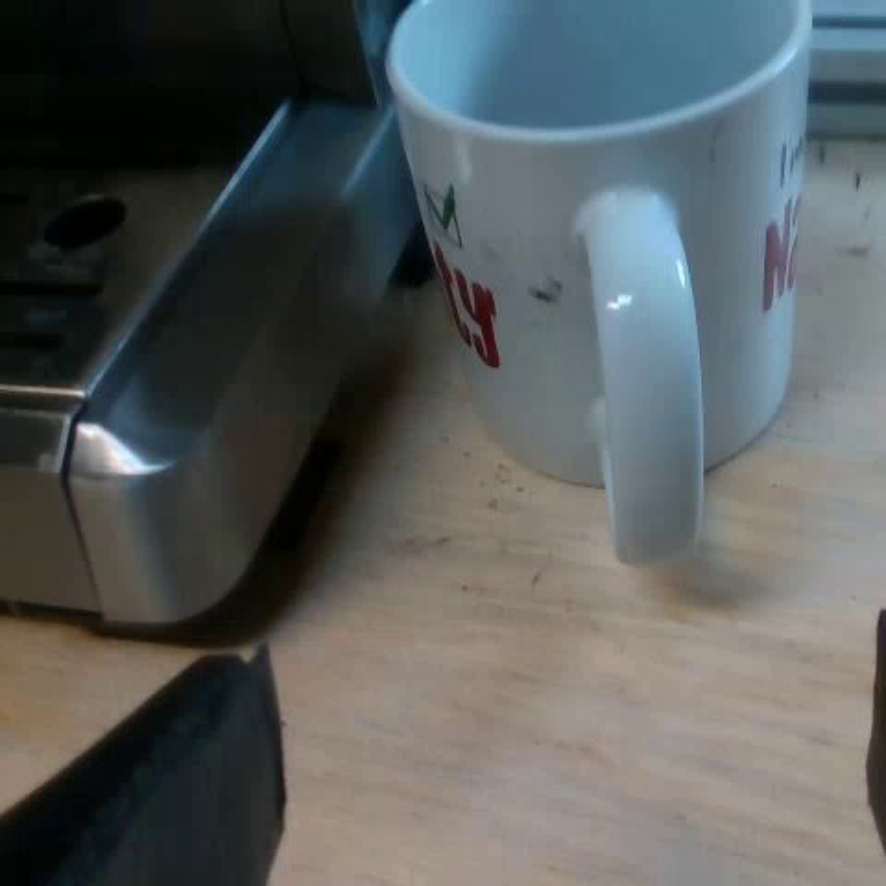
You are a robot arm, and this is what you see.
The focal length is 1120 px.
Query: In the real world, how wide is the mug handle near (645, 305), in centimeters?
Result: 1.6
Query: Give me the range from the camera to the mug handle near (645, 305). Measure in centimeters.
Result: 18.6
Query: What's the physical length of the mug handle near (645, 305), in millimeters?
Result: 68
